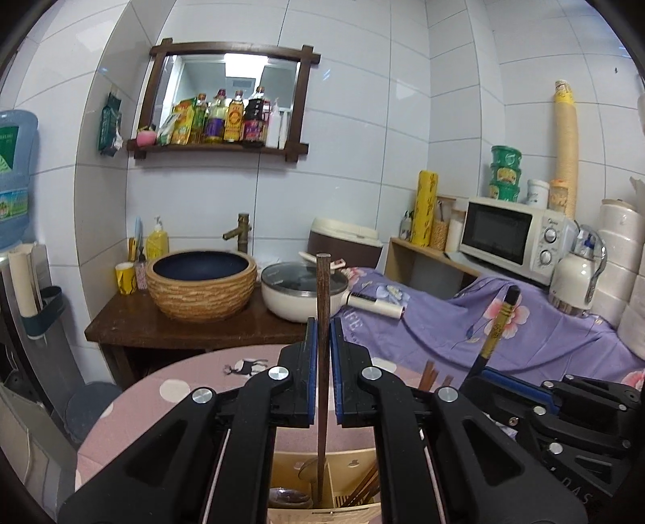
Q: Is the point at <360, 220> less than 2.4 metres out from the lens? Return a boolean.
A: True
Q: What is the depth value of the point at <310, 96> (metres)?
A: About 0.930 metres.
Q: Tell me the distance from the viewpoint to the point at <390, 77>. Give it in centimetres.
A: The depth is 100.7 centimetres.
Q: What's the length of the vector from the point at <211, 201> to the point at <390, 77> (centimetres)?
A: My estimate is 109.0 centimetres.
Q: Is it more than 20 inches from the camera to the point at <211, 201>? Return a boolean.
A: True
